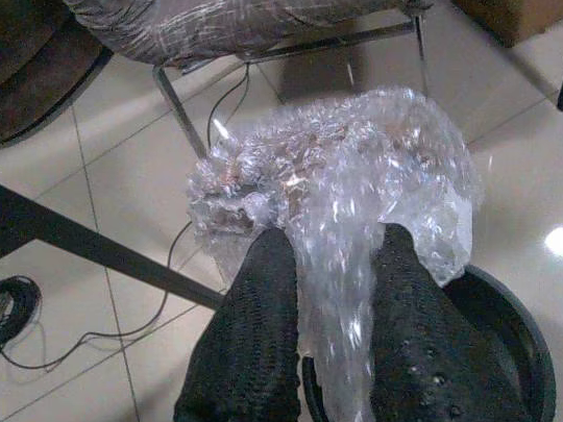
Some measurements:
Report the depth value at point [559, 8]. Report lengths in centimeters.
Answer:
78.6
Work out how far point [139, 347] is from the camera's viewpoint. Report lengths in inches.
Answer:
32.8
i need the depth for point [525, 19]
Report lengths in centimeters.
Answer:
78.3
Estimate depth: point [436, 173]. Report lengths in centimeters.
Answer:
12.2
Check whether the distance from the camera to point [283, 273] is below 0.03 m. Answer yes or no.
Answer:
No
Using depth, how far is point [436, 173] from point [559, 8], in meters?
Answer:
0.895
